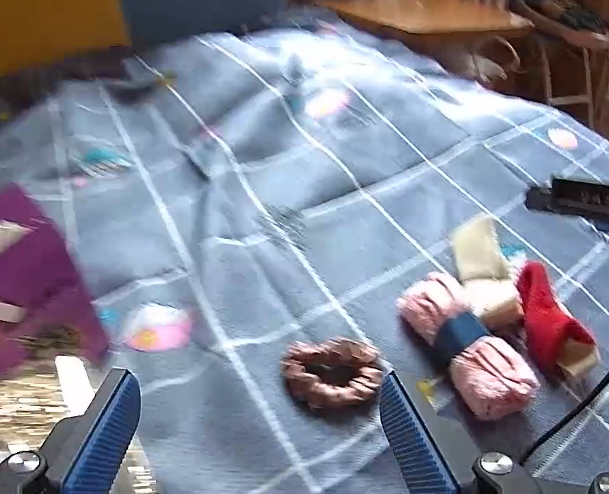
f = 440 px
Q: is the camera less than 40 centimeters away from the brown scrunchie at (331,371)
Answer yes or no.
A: yes
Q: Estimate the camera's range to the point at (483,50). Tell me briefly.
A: Estimated at 111.8 centimeters.
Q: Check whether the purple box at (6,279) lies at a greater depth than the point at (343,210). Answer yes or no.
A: no
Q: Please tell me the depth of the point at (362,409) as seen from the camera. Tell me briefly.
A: About 28.7 centimeters.
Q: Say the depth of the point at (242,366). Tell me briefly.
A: Roughly 31.0 centimeters.
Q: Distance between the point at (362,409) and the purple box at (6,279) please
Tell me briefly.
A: Best guess: 24.6 centimeters.
